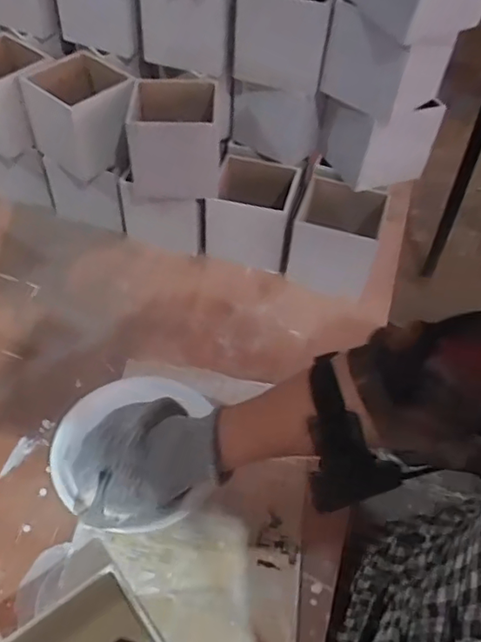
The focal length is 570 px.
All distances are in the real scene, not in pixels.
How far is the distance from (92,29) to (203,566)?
711 millimetres

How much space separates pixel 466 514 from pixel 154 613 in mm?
295

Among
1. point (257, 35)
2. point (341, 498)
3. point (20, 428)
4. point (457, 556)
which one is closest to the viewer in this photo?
point (457, 556)

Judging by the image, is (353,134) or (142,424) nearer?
(142,424)

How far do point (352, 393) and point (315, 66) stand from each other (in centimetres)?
54.1

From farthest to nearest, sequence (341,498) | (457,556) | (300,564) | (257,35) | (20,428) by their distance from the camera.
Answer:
(257,35)
(20,428)
(300,564)
(341,498)
(457,556)

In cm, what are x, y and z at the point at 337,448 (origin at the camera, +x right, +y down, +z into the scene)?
(7.1, 9.4, 41.8)

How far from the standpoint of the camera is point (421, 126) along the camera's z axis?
747 millimetres

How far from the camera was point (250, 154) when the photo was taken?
853 millimetres

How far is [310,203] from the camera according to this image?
75.0 cm

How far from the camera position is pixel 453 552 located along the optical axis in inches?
12.87

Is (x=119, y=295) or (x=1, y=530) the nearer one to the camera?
(x=1, y=530)

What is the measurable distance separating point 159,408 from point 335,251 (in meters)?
0.391

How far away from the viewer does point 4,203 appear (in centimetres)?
90.6

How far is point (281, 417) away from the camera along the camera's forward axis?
413 millimetres

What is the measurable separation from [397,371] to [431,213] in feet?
5.434

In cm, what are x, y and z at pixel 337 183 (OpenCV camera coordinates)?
(13.5, -19.3, 80.3)

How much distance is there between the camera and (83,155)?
0.762m

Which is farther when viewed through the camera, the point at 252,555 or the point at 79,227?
the point at 79,227

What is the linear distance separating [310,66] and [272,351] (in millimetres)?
387

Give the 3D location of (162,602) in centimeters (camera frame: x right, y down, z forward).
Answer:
(-7.4, 26.7, 52.7)

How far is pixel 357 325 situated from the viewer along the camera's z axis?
76.9cm

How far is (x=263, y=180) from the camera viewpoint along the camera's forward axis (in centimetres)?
82.3
